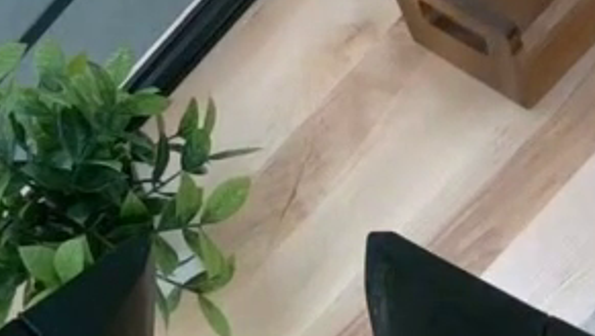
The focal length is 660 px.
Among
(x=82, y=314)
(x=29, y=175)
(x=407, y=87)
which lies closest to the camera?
(x=82, y=314)

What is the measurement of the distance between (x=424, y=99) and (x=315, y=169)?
70 mm

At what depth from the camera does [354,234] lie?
35.4 cm

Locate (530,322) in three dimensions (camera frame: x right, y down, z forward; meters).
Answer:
(0.025, 0.017, 0.078)

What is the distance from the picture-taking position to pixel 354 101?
1.268 ft

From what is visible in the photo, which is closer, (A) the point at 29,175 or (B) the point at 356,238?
(A) the point at 29,175

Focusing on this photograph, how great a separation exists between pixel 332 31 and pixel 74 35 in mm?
1642

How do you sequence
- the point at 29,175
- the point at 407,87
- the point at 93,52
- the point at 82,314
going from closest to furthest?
the point at 82,314 → the point at 29,175 → the point at 407,87 → the point at 93,52

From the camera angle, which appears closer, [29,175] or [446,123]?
[29,175]

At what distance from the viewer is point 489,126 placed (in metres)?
0.351

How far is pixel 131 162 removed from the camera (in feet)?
1.006

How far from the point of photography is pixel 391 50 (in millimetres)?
391

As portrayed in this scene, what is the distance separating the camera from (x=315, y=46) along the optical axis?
1.354ft

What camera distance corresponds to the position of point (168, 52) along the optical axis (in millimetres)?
440

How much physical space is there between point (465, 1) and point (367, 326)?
160mm

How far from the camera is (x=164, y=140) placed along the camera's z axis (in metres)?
0.319

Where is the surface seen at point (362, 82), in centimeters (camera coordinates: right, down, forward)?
(3.6, -4.9, 38.9)

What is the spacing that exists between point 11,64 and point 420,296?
0.801 ft

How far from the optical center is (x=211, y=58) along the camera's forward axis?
1.446 ft

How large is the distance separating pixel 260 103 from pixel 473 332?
0.343 metres

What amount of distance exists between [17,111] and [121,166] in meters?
0.053

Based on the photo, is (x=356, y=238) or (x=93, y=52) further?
(x=93, y=52)

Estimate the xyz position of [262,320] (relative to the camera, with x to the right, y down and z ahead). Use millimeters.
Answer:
(-20, 80, 354)
